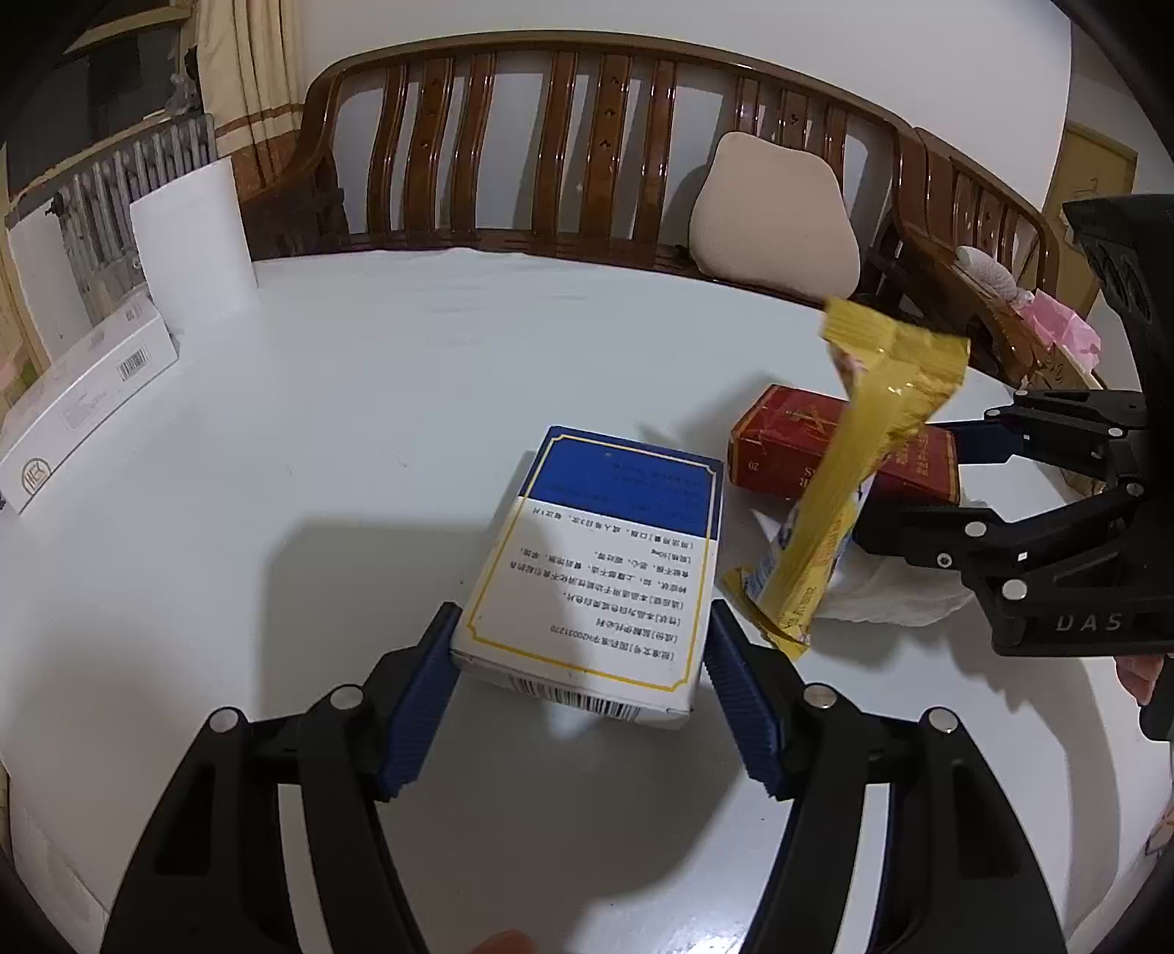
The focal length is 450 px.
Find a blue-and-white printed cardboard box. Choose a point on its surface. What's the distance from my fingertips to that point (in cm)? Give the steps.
Where the fingertips would meet: pixel (582, 611), depth ~ 13.1 cm
Blue-and-white printed cardboard box: pixel (610, 558), depth ~ 11.7 cm
Forward = object depth - fingertip depth = 11.7 - 13.1 = -1.4 cm
Right of the fingertips ~ 0.7 cm
Down from the fingertips ~ -1.8 cm
Total distance = sqrt(forward**2 + right**2 + down**2) = sqrt((-1.4)**2 + 0.7**2 + (-1.8)**2) = 2.4 cm
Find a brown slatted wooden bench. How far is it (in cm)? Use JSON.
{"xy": [588, 147], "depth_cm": 84.3}
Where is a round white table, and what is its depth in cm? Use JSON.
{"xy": [367, 441], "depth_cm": 17.9}
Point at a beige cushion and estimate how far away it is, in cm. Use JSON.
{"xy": [778, 213], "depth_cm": 77.5}
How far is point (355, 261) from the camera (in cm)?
31.2
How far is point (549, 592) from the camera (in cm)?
11.1
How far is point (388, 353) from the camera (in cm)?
22.3
